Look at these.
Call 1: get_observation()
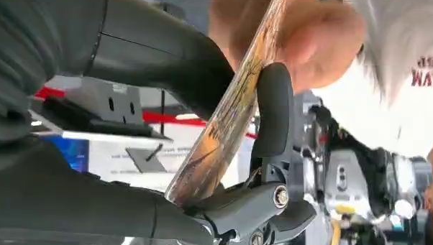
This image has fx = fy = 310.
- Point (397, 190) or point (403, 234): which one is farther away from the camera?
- That would be point (403, 234).
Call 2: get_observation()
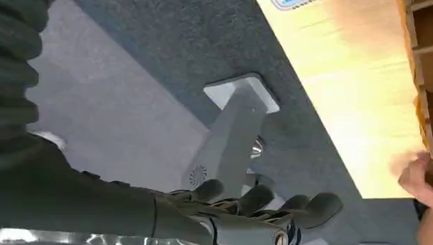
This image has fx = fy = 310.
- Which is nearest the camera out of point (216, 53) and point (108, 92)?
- Point (216, 53), it seems.
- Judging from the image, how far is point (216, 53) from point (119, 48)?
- 0.50 metres
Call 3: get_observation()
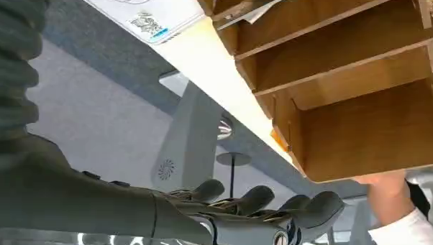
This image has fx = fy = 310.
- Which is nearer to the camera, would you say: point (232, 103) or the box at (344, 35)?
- Should be the box at (344, 35).
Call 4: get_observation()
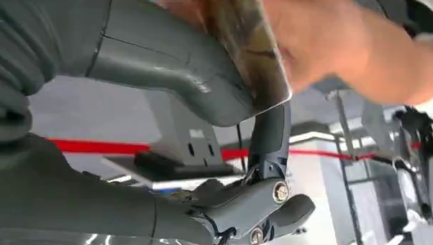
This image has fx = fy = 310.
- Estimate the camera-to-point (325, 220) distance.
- Point (325, 220) sits about 4.50 metres away.
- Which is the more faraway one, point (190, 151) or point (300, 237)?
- Farther: point (300, 237)
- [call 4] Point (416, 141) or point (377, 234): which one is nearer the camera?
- The closer one is point (416, 141).
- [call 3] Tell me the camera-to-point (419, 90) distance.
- That's 0.20 metres.
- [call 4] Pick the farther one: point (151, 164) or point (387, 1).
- Point (151, 164) is the more distant one.
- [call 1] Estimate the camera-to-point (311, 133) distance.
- 1.89 metres, roughly.
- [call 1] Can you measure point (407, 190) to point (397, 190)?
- Just about 0.05 metres.
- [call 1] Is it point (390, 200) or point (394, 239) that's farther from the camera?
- Point (394, 239) sits farther back.
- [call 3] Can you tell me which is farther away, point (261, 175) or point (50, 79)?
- I think point (261, 175).
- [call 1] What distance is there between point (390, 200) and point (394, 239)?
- 4.06 metres
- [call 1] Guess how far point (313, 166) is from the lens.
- It's 1.85 metres away.
